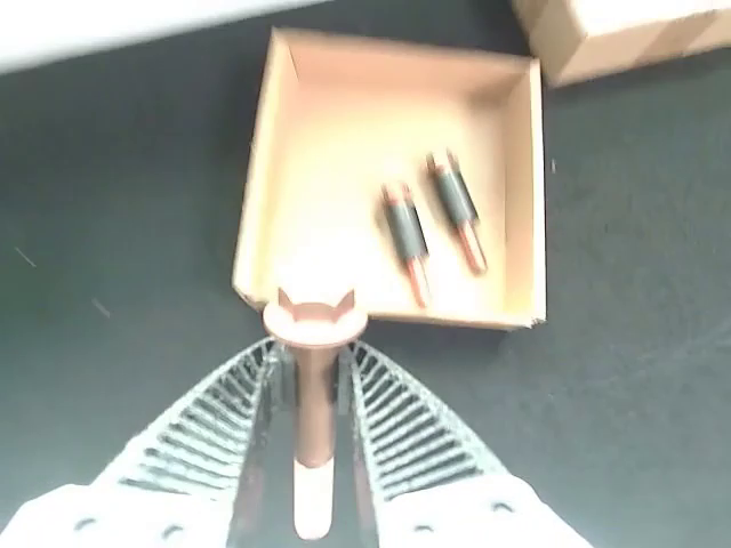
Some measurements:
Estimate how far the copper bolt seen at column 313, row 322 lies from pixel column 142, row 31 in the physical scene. 29.7 centimetres
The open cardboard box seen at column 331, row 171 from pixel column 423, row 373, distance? 13.1 centimetres
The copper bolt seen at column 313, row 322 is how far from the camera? 11.4 centimetres
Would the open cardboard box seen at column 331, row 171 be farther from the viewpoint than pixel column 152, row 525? yep
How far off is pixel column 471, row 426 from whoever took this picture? 28.7 centimetres
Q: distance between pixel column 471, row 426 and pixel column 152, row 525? 24.0 centimetres
